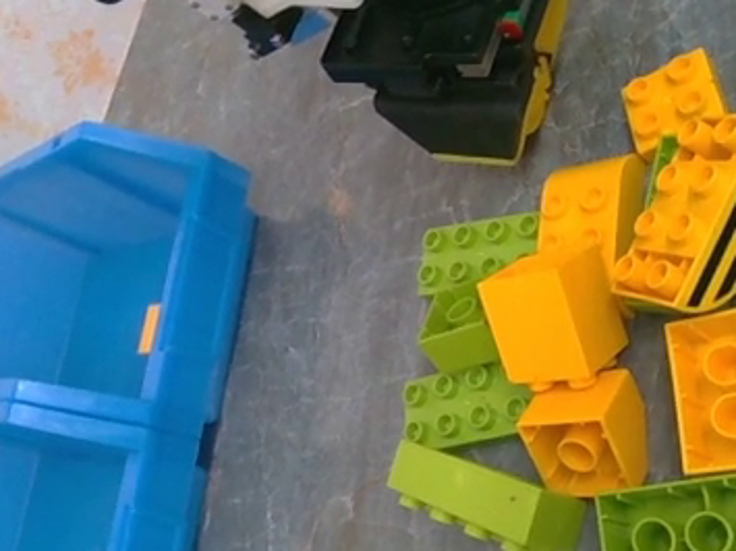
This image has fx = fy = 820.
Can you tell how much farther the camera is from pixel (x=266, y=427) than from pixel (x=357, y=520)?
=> 6.1 centimeters
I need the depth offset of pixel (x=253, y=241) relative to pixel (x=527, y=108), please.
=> 17.9 centimeters
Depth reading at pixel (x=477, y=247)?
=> 34.9 centimeters
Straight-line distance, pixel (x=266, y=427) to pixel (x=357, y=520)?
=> 8.2 centimeters
